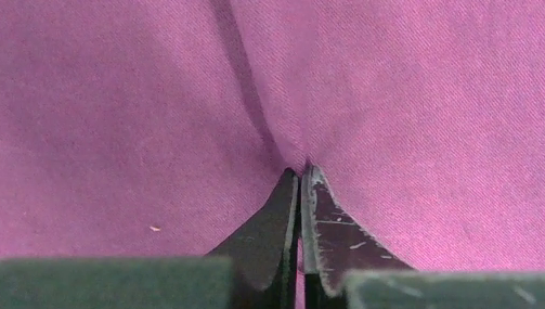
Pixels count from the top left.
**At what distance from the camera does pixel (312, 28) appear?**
13.6 cm

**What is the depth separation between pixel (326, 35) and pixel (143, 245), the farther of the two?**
2.5 cm

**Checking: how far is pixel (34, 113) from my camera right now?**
14.8 cm

